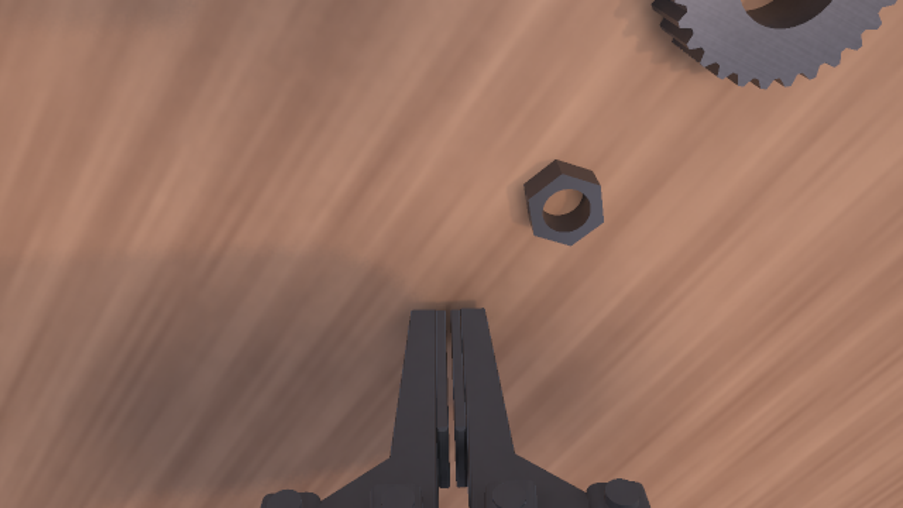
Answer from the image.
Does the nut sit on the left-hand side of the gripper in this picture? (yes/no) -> no
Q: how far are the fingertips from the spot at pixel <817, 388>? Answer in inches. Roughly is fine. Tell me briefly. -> 3 inches.
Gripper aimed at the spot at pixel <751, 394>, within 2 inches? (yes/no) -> no
